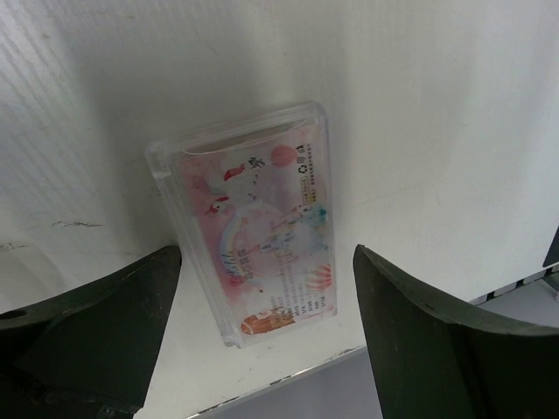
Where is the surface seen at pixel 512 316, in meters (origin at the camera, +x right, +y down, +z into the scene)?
(0.198, 0.091, 0.287)

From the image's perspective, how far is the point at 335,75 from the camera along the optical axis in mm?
123

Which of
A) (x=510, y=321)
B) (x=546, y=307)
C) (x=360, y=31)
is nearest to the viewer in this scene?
(x=510, y=321)

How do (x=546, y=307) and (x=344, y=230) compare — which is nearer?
(x=344, y=230)

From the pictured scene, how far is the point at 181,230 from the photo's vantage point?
0.142 m

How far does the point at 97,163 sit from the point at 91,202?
0.016 metres

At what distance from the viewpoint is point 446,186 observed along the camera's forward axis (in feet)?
0.564

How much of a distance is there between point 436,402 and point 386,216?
108mm

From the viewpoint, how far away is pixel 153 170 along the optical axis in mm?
124

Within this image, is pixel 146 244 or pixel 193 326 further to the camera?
pixel 193 326

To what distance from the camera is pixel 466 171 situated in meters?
0.169

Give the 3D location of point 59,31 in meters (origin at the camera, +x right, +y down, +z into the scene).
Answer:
(-0.060, -0.049, 0.094)

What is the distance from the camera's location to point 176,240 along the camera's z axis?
0.144 meters

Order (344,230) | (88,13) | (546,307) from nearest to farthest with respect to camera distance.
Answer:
1. (88,13)
2. (344,230)
3. (546,307)

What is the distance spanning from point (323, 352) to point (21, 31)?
22.1 centimetres

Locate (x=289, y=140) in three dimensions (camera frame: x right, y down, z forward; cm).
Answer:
(0.4, -2.6, 13.2)

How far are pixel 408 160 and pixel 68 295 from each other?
0.457ft

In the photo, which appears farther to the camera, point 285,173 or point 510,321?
point 285,173

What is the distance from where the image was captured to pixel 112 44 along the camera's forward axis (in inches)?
3.90

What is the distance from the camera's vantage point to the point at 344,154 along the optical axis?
5.64 inches

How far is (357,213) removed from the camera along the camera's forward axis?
0.541 ft

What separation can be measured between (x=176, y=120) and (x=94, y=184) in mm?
37

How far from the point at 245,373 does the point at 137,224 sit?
0.132 meters
